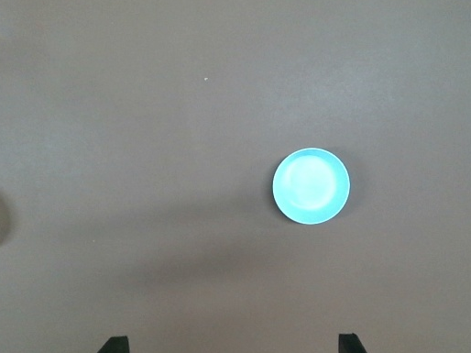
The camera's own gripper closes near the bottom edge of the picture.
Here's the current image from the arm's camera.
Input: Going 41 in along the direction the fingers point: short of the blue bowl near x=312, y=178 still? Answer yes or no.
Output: No
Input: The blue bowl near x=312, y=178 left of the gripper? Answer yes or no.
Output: No
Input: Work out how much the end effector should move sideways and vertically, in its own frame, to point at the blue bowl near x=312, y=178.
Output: 4.1 in to the right / 2.6 in up
